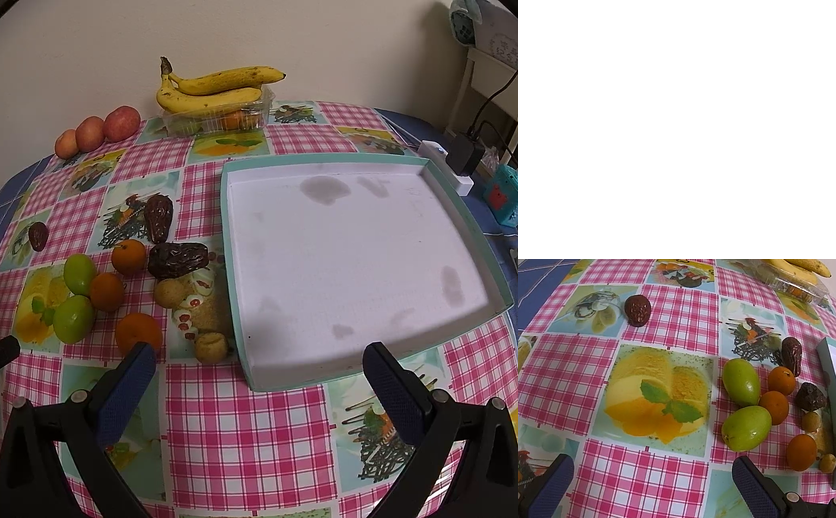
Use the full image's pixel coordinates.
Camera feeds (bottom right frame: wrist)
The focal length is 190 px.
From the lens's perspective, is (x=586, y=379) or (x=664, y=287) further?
(x=664, y=287)

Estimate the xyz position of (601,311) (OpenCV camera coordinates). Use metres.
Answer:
(-0.106, -0.113, 0.245)

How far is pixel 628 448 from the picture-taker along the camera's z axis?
0.554 feet

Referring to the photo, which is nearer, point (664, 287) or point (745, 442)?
point (745, 442)

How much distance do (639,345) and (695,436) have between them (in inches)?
4.88

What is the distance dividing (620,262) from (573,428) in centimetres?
32.6

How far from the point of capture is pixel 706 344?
0.234 metres

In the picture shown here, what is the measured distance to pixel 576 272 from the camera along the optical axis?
29.3 cm

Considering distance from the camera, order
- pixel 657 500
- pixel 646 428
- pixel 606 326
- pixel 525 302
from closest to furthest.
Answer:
pixel 657 500, pixel 646 428, pixel 606 326, pixel 525 302

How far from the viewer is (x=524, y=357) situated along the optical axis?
199mm

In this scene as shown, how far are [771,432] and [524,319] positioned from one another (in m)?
0.403

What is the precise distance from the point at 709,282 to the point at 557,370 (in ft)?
0.903

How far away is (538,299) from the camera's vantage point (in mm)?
257

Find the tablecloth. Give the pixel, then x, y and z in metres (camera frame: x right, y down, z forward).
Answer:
(642, 494), at (-0.029, 0.096, 0.151)

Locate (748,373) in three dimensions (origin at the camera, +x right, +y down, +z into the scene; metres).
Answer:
(0.073, -0.016, 0.183)

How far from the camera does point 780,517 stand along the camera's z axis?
0.186ft

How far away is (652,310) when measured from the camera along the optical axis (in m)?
0.253

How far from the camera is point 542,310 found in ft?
0.794
